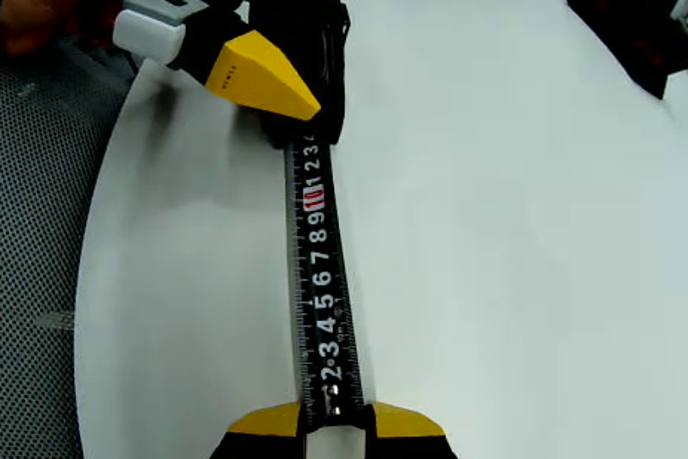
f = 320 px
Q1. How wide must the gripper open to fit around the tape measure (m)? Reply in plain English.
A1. About 0.023 m, judging by the image.

